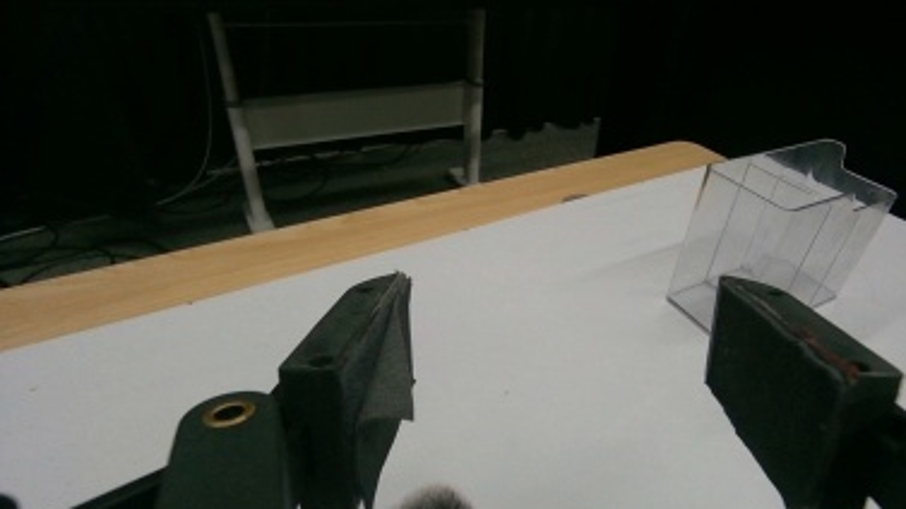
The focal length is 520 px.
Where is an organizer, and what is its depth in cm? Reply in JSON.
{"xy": [779, 229], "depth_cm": 28.6}
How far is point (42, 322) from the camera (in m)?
0.33
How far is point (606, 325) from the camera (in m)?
0.34
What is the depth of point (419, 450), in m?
0.26
